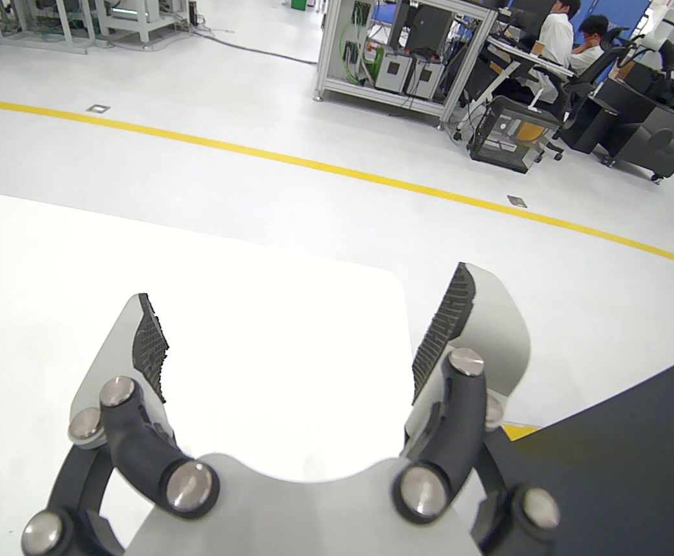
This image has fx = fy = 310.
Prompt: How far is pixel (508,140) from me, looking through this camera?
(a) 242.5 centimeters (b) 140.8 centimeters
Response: a

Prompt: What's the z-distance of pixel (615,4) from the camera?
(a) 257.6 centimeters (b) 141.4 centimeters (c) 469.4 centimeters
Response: c

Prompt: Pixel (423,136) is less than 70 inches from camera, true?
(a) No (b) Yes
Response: a

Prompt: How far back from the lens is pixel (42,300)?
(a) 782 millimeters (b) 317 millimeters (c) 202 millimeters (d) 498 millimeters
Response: b

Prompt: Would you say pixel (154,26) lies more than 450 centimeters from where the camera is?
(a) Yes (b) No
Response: b

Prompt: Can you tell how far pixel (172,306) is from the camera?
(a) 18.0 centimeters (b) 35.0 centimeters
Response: b

